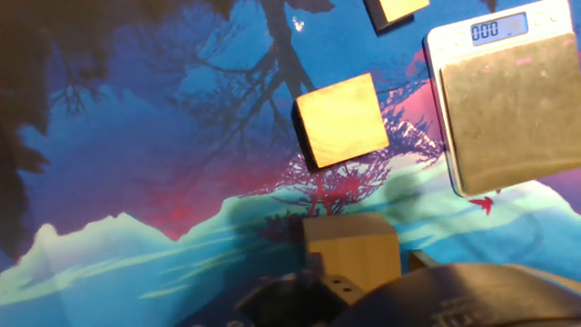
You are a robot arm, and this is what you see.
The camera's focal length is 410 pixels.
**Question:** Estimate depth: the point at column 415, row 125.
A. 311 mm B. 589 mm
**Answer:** A

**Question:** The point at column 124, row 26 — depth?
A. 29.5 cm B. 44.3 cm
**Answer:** A

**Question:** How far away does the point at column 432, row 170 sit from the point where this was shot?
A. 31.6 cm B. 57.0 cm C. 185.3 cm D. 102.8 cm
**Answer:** A

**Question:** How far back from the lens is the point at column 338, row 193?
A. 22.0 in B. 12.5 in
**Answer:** B

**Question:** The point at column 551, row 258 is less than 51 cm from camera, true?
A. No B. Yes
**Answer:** B

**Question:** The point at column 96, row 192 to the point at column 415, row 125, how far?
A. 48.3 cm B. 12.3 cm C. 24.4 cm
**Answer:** C

